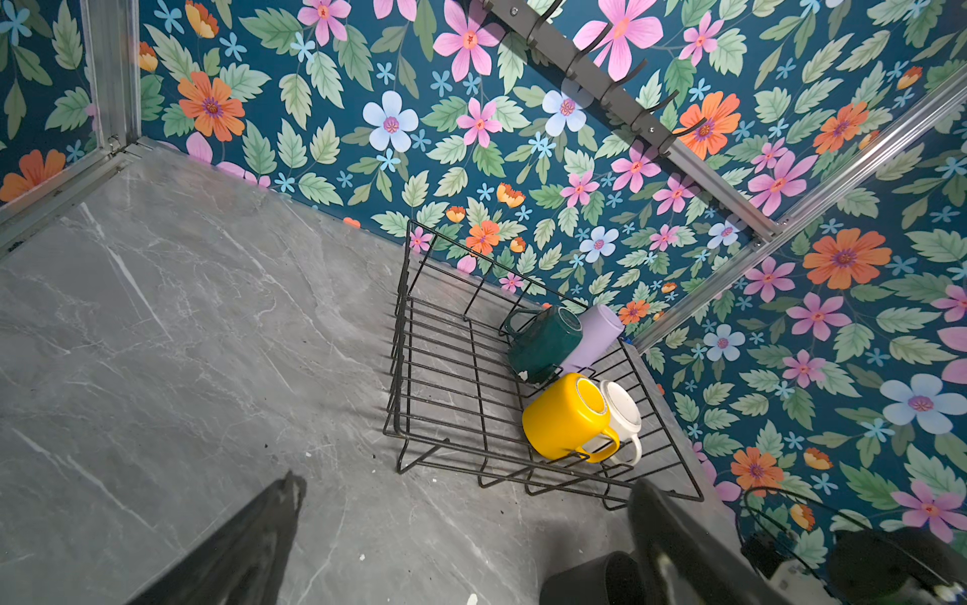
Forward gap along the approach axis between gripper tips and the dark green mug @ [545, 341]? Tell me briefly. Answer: I'd say 0.377 m.
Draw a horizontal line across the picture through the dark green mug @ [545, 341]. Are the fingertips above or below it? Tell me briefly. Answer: The fingertips appear below the dark green mug @ [545, 341] in the picture.
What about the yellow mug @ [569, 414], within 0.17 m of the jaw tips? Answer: no
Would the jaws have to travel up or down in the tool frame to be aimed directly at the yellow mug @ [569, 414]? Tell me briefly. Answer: Move the gripper down.
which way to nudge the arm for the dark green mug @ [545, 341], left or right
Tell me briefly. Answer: The dark green mug @ [545, 341]? right.
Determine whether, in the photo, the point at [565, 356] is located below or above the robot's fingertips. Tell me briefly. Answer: In the photo, the point at [565, 356] is above the robot's fingertips.
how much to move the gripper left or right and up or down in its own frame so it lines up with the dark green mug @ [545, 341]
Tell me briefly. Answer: Move 0.130 m to the right and 0.190 m down.
